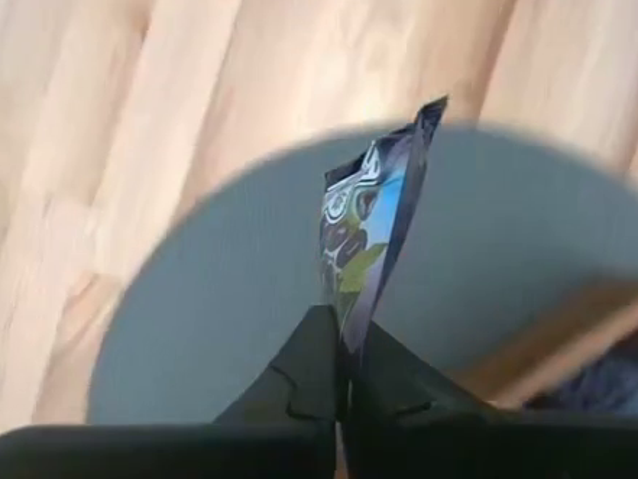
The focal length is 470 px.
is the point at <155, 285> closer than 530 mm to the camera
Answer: yes
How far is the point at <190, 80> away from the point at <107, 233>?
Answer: 96 mm
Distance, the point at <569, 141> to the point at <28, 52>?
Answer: 297 mm
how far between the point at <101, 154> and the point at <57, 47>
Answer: 66 mm
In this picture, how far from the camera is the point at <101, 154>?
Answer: 255 mm
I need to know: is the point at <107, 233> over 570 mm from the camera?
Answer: no
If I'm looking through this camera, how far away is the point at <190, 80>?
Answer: 253 mm
